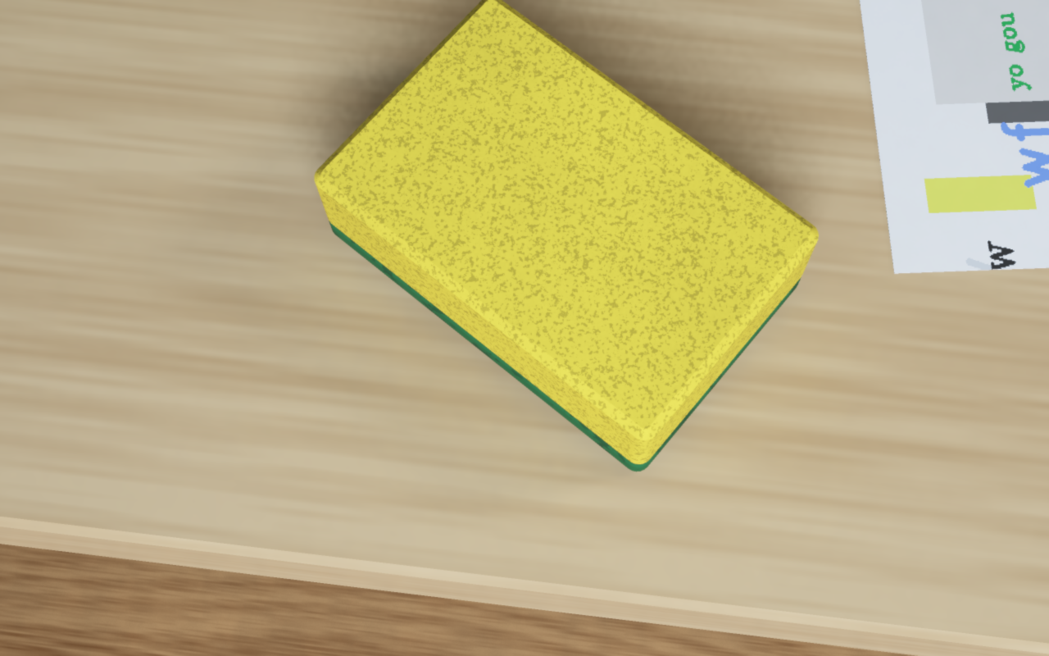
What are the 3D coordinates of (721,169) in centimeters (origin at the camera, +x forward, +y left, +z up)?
(32.3, -4.4, 3.5)

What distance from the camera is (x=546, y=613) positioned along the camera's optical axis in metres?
1.192

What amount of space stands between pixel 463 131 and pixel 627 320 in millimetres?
58

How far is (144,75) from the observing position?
14.48 inches

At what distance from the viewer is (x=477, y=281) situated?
0.315 m

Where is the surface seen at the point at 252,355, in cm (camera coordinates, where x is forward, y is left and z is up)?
(34.2, 6.4, -0.7)

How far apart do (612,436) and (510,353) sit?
2.9 centimetres

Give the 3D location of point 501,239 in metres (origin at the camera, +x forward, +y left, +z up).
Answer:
(0.318, 0.005, 0.019)

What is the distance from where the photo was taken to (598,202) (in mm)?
320

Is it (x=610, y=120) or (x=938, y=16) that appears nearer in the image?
(x=610, y=120)

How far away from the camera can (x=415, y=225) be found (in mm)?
319

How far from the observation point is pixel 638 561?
32.4 centimetres

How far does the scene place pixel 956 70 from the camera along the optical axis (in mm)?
364

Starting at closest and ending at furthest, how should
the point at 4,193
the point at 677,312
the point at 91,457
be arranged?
the point at 677,312 → the point at 91,457 → the point at 4,193

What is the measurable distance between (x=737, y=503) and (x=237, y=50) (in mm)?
170

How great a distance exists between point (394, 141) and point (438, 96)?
15mm

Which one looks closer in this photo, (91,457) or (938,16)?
(91,457)

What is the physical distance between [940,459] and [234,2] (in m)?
0.210

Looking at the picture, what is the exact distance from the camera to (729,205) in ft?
1.049

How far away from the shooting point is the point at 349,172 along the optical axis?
12.75 inches

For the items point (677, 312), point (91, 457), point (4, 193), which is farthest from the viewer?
point (4, 193)

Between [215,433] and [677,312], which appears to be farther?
[215,433]

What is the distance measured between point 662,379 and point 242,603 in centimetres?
95.5
